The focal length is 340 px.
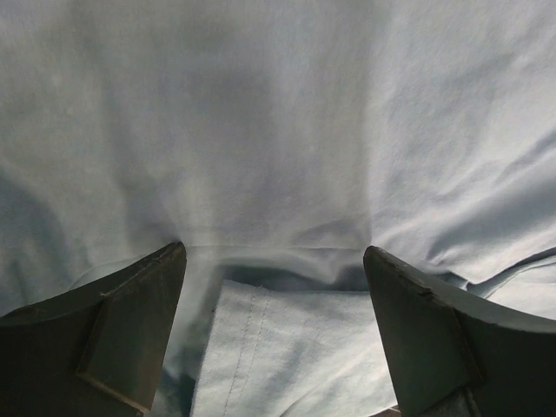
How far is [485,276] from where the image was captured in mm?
184

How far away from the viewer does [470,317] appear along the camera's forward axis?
7.2 cm

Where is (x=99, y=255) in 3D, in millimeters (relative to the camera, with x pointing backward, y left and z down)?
(-151, 81, 20)

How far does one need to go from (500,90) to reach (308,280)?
116 mm

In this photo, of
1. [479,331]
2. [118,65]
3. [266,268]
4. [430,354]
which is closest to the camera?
[479,331]

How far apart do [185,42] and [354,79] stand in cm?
6.1

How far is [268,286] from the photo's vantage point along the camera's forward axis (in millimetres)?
167

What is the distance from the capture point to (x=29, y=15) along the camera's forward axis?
106 mm

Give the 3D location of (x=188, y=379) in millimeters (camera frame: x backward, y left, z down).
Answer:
(-190, 51, 95)

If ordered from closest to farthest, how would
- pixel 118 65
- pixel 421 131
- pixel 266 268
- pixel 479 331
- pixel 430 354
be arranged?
pixel 479 331 → pixel 430 354 → pixel 118 65 → pixel 421 131 → pixel 266 268

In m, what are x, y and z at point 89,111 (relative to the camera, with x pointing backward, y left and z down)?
(-0.122, 0.069, -0.036)

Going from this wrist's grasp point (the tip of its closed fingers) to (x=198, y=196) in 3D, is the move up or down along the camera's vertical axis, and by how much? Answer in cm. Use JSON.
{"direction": "up", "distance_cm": 2.6}

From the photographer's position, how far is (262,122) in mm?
129

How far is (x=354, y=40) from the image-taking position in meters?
0.118

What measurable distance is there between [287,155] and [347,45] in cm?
4.5

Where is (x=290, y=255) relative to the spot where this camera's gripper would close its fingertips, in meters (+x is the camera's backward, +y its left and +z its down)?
(-0.012, -0.007, 0.002)

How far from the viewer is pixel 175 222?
147mm

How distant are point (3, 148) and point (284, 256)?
0.120 metres

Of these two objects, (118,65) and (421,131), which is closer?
(118,65)

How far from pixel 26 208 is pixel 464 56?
18.2 centimetres

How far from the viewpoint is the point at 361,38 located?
0.118 meters

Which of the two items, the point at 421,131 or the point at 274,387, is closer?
the point at 421,131

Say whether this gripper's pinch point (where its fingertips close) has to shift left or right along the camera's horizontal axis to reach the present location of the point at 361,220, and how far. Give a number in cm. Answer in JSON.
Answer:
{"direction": "right", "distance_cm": 4.0}

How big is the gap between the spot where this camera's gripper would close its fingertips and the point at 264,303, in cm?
2.5

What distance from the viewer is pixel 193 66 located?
119mm

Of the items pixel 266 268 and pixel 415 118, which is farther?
pixel 266 268
